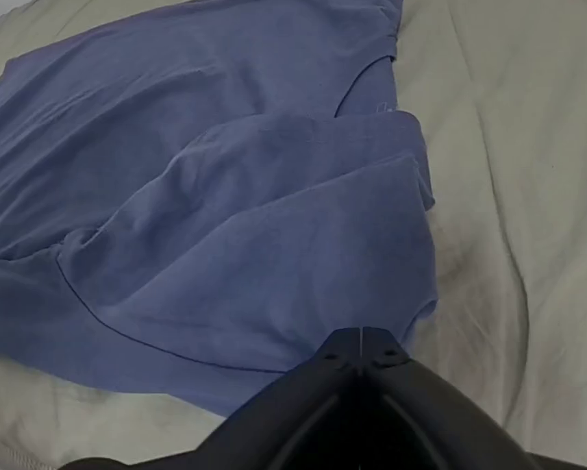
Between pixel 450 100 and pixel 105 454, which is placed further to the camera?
pixel 450 100

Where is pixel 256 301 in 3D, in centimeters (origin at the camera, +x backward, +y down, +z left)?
(-17.3, 3.0, 1.7)

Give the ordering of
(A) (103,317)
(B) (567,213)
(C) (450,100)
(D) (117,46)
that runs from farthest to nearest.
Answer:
(D) (117,46) > (C) (450,100) > (A) (103,317) > (B) (567,213)

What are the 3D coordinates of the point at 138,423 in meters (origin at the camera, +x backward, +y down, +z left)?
(-0.188, 0.102, 0.086)

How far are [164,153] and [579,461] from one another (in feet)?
1.012

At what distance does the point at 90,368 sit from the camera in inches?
7.82

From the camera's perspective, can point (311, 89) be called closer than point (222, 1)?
Yes

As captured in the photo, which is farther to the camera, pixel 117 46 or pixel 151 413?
pixel 117 46

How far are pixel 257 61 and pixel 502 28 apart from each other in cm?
22.1

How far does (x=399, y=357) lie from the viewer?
0.095 m

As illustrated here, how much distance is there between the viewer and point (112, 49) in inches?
15.50

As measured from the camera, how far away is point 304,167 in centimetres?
21.7

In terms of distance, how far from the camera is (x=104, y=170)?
28.1cm

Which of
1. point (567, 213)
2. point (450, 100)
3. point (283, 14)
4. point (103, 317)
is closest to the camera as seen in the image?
point (567, 213)

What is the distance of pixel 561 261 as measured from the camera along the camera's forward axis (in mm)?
165

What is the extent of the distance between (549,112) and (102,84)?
403 millimetres

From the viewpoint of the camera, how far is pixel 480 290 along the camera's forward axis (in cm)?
17.1

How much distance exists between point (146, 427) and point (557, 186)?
26.3 centimetres

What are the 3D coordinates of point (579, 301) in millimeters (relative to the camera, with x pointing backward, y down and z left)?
(-152, 38, -135)

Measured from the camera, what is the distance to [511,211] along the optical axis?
18.7cm

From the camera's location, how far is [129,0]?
55.7cm

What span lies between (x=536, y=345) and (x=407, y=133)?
5.46 inches

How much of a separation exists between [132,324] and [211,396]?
0.193 ft
